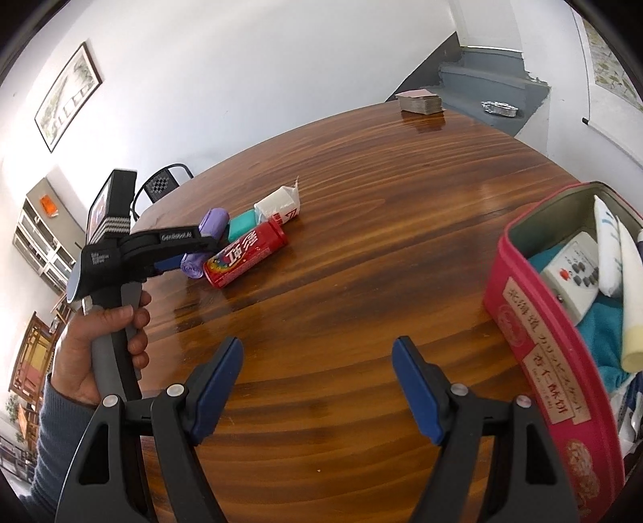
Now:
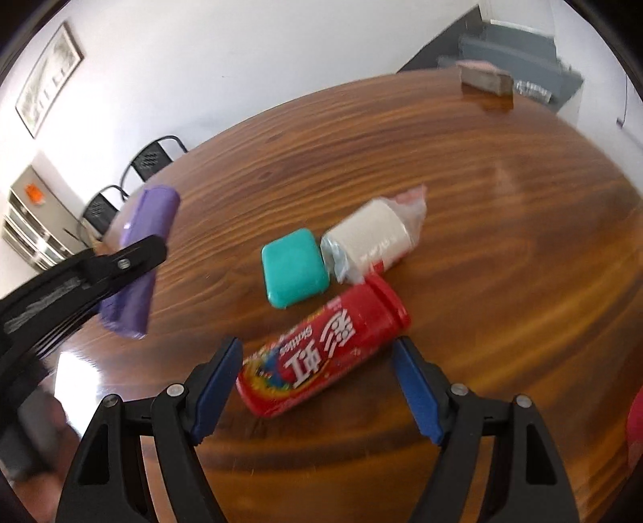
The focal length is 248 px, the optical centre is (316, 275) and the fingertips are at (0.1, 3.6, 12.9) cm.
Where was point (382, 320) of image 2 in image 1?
[272, 237]
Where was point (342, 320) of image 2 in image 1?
[252, 234]
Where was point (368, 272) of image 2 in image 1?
[270, 218]
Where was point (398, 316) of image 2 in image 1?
[279, 235]
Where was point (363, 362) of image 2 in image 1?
[262, 257]
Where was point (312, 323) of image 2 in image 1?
[240, 238]
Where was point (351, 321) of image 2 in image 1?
[256, 235]
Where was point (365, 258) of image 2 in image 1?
[270, 212]
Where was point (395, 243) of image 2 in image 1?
[286, 206]
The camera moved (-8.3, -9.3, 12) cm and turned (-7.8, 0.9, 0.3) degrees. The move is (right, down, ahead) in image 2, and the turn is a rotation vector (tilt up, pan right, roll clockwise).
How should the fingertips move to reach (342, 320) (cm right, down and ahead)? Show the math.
In image 1: (252, 234)
Lens distortion: small
With the camera's turn undone = (252, 234) rotated by (7.8, -0.9, -0.3) degrees = (245, 198)
Parallax in y = 198 - 320 = -122 px
Pixels from centre = 198 - 275 = -77 px
Depth = (focal length · move down - pixels from centre · move ahead) / parallax = (248 · (-9.3) - (-77) · 12) / (-122) = (-2306.4 - (-924)) / (-122) = -1382.4 / (-122) = 11.3 cm
Right of the camera = (x - centre x) · depth / focal length = (342 - 316) · 11.3 / 248 = 1.2 cm
Down from the camera = (y - centre y) · depth / focal length = (320 - 275) · 11.3 / 248 = 2.1 cm
Offset = (right, down, depth) - fingertips = (1.2, 2.1, 11.3) - (0.1, 3.6, 12.9) = (1.1, -1.5, -1.6) cm
Is that point where the fingertips would close? no
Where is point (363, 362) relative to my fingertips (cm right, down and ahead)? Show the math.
In image 1: (262, 257)
Lens distortion: small
With the camera's turn undone = (262, 257) rotated by (7.8, -0.9, -0.3) degrees = (257, 223)
Parallax in y = 223 - 362 = -139 px
Pixels from centre = 223 - 275 = -52 px
Depth = (focal length · move down - pixels from centre · move ahead) / parallax = (248 · (-9.3) - (-52) · 12) / (-139) = (-2306.4 - (-624)) / (-139) = -1682.4 / (-139) = 12.1 cm
Right of the camera ≈ 2.4 cm
Down from the camera ≈ 4.6 cm
Offset = (right, down, depth) - fingertips = (2.4, 4.6, 12.1) - (0.1, 3.6, 12.9) = (2.3, 1.0, -0.8) cm
Is that point where the fingertips would close? maybe
